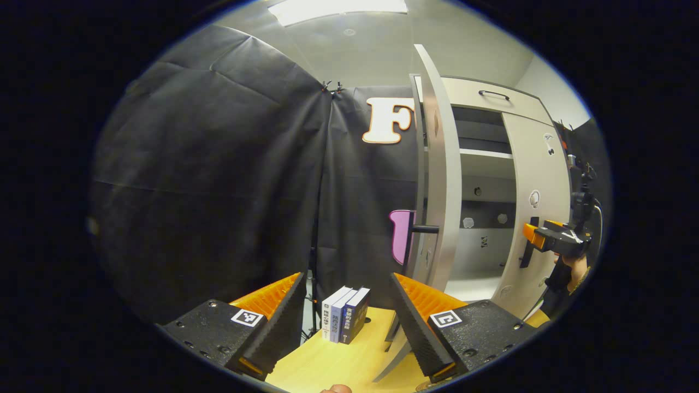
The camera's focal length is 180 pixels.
what depth is the surface at (x=473, y=291) at
(Unit: inches)
13.9 in.
what depth is the surface at (x=350, y=101) at
(Unit: inches)
32.0 in.
Please compute the straight-line distance between the surface at (x=350, y=101) and the surface at (x=338, y=323). (Unit: inches)
44.8 in.
